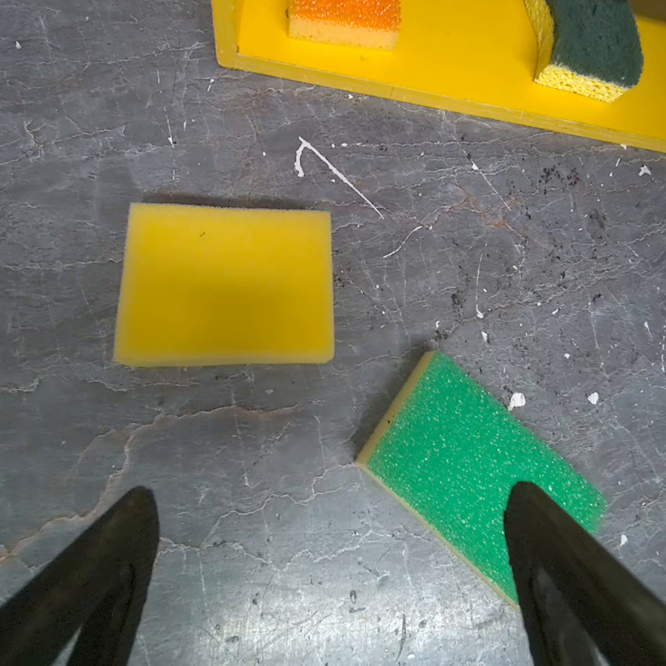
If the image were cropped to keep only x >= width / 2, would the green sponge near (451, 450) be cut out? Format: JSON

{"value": "no"}

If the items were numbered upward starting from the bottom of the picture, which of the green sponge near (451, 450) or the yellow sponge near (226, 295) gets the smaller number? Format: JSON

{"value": "the green sponge"}

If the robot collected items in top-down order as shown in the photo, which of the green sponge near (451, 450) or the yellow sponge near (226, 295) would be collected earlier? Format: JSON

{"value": "the yellow sponge"}

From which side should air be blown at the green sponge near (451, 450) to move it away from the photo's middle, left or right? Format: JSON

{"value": "left"}

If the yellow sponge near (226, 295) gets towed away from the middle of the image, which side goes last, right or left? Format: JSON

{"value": "right"}

